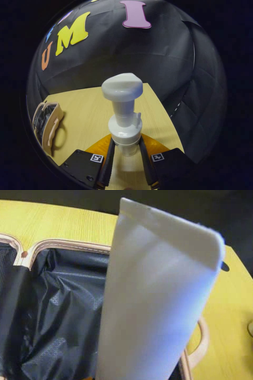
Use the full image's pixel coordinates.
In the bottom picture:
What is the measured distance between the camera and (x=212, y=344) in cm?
36.6

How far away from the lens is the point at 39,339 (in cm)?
26.2

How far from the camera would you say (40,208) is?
1.559 feet

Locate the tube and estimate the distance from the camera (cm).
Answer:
[152,314], 6.6 cm

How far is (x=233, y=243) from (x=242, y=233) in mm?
56

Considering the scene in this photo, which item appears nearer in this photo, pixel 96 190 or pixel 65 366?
pixel 65 366

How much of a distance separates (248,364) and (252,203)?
53.1 centimetres

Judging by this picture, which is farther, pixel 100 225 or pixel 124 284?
pixel 100 225

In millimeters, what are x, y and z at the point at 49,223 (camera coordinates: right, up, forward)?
(-181, 165, 448)

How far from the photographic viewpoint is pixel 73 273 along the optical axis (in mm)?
351

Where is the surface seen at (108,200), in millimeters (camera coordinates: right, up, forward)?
(-48, 252, 505)

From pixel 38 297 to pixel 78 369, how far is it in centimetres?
13.7

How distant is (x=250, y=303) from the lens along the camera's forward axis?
0.506 m

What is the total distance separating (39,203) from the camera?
0.483 m

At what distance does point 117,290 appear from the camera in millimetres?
77

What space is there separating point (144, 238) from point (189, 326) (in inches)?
1.48

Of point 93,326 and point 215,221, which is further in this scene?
point 215,221

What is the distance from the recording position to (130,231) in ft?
0.240
